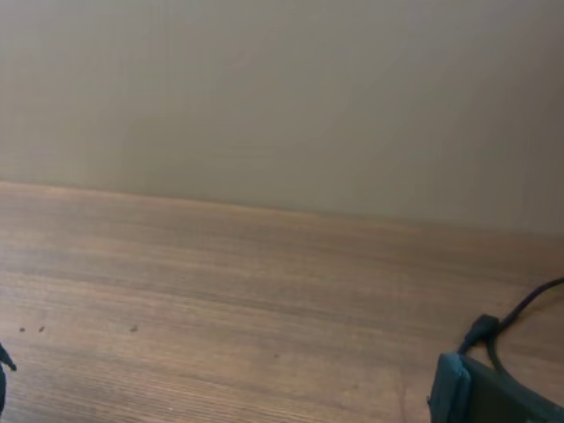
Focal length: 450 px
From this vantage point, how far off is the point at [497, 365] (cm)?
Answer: 39.1 cm
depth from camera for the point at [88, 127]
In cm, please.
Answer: 62.5 cm
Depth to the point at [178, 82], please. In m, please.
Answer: 0.588 m
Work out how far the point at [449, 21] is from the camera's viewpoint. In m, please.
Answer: 0.535 m
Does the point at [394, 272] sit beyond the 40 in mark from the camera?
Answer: no
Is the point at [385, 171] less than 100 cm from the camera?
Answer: yes
